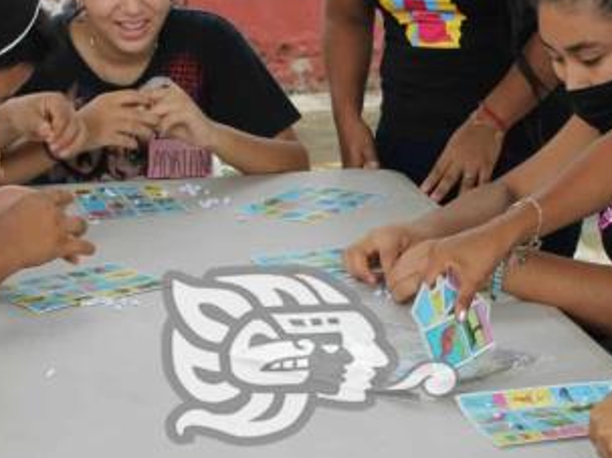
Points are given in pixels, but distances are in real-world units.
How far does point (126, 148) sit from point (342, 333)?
1.20 metres

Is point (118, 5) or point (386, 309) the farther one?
point (118, 5)

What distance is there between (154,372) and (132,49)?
1304mm

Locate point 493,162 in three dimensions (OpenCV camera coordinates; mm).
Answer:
(371, -132, 3255)

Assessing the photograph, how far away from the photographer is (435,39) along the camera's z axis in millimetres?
3385

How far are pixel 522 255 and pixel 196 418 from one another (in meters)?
0.68

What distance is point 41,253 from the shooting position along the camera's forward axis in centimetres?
231

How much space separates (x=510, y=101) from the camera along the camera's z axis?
330 cm

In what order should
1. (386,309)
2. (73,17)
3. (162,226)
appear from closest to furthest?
(386,309)
(162,226)
(73,17)

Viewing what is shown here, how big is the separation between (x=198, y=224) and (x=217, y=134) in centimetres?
36

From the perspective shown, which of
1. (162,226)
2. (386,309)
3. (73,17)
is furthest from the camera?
(73,17)

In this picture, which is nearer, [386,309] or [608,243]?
[386,309]

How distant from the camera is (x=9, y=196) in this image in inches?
107

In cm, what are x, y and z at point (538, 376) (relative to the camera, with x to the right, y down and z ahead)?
(28, 18, 198)

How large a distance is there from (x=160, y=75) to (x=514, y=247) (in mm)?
1186

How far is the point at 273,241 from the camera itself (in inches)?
105

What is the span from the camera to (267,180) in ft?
10.3

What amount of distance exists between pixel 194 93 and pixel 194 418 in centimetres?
159

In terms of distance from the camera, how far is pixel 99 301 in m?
2.36

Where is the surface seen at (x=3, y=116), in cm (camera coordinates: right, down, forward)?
(-56, -21, 315)

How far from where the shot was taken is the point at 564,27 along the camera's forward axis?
102 inches

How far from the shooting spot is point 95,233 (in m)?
2.80
